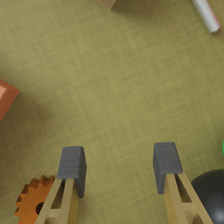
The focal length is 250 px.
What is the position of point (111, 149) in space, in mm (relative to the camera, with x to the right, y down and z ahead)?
(0, 32, 210)

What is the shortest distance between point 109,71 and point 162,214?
137 millimetres

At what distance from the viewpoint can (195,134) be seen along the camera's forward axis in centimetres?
22.2

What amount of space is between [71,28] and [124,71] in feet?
0.176

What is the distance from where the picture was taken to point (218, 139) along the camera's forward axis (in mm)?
226

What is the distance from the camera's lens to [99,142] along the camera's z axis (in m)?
0.207

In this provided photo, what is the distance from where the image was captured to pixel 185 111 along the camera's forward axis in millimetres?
219

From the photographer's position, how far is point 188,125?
0.220 metres

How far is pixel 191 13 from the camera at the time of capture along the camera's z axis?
0.700 ft

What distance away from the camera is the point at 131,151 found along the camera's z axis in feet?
0.697

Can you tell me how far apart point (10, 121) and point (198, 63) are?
0.165m

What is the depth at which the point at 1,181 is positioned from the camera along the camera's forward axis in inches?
7.74

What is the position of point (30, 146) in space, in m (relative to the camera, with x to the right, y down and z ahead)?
(-0.065, 0.028, 0.198)

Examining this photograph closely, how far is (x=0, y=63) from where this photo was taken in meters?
0.191

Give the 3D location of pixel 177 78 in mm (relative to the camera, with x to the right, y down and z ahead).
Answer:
(58, -29, 215)
